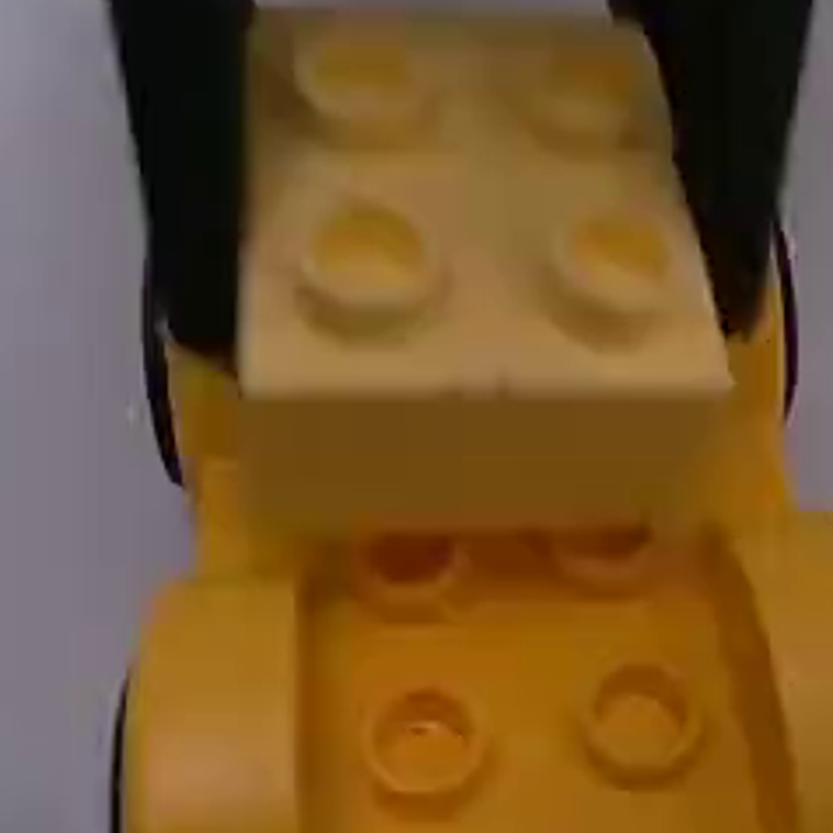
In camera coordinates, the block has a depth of 4 inches.
